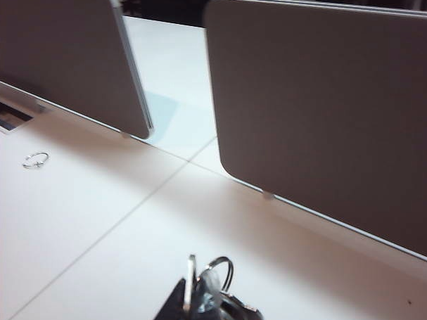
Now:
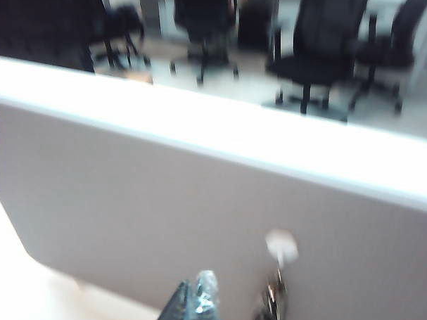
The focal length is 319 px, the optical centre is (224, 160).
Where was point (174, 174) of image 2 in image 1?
out of view
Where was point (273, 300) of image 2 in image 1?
out of view
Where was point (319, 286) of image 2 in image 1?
out of view
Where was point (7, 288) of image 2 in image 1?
[204, 196]
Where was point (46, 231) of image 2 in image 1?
[255, 143]
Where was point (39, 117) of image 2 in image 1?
[307, 12]
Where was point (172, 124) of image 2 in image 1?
out of view
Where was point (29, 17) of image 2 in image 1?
out of view
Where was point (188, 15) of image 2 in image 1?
out of view
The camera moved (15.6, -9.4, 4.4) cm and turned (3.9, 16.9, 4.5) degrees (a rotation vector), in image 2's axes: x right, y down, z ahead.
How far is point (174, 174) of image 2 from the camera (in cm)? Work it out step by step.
In image 1: out of view, so can't triangulate
Depth by eye: about 30.9 cm
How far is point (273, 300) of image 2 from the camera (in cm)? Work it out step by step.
In image 1: out of view, so can't triangulate
Depth by eye: about 36.9 cm
